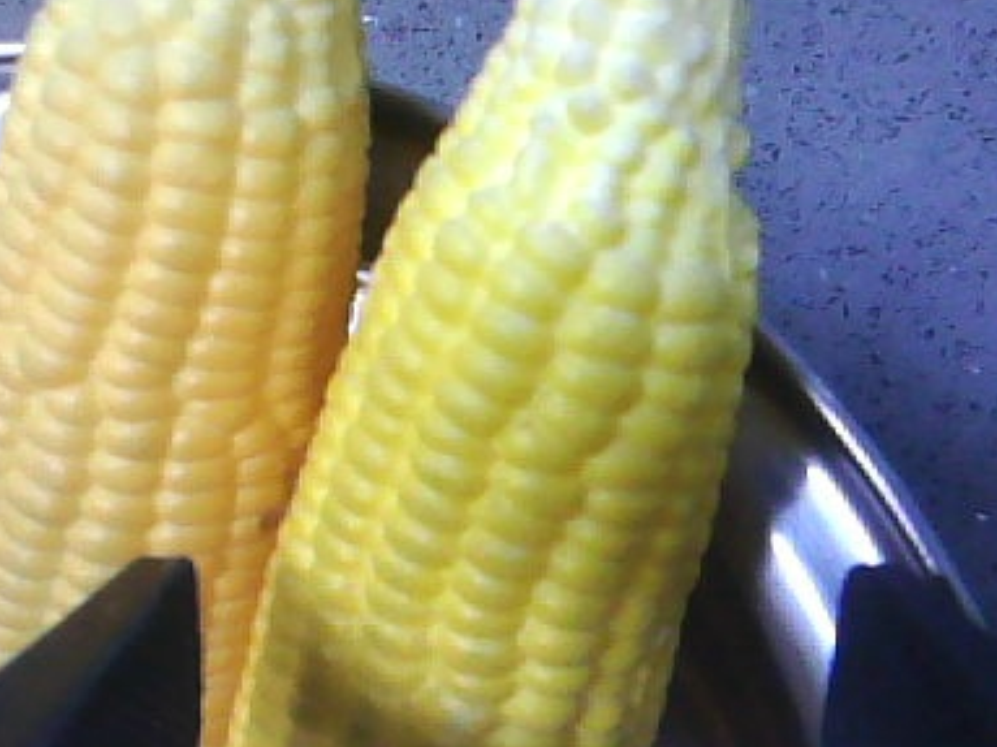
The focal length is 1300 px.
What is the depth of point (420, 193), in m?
0.129
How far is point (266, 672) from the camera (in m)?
0.144
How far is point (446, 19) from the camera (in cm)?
31.8
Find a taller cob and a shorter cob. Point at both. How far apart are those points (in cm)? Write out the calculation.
Taller cob: at (165, 243), depth: about 13.7 cm
Shorter cob: at (501, 524), depth: about 12.6 cm
Offset across the image: about 4.5 cm
Depth offset = 13.7 - 12.6 = 1.1 cm
Straight-line distance = sqrt(offset across the image^2 + depth offset^2) = sqrt(4.5^2 + 1.1^2) = 4.6 cm
